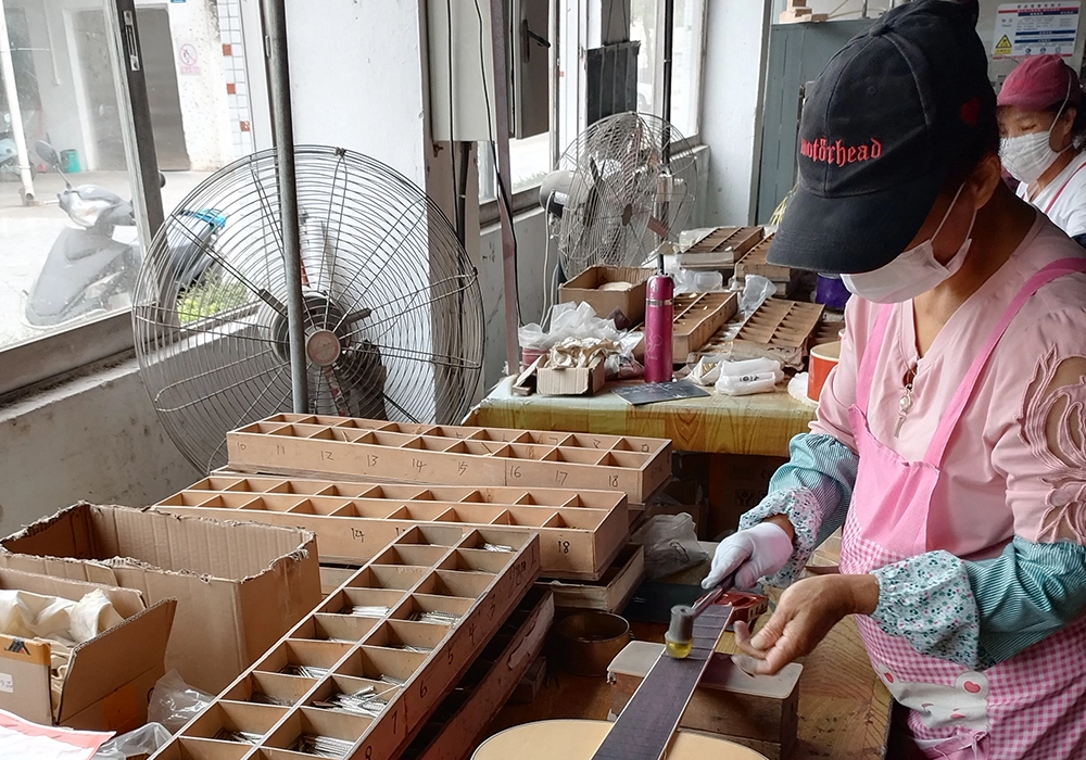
| more distant: the white face mask at x=910, y=269 or the spot at x=209, y=133 | The spot at x=209, y=133 |
| the white work glove depth (from camera) | 5.6 ft |
| depth to the floral arm sleeve at x=808, y=496 | 5.9 ft |
| the pink thermos flask distance from viewpoint | 8.7 ft |
| direct distance the pink thermos flask at x=659, y=328–the floral arm sleeve at x=808, y=496 | 3.0 ft |
